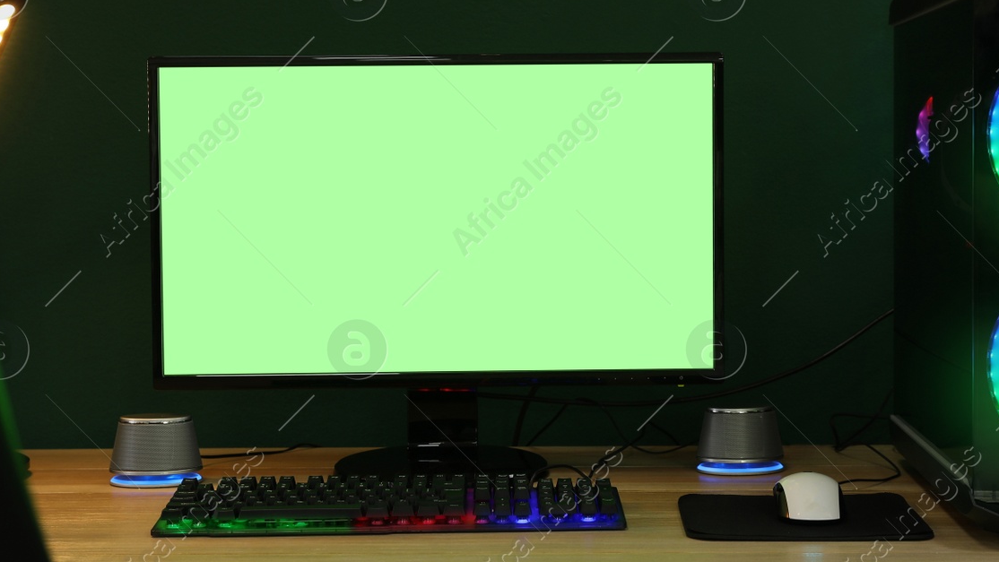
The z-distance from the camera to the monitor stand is 148 cm.
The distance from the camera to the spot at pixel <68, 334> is 161 cm.
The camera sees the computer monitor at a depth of 142 cm.
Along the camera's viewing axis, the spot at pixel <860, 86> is 161 cm out.
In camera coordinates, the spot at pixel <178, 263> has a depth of 141 cm.
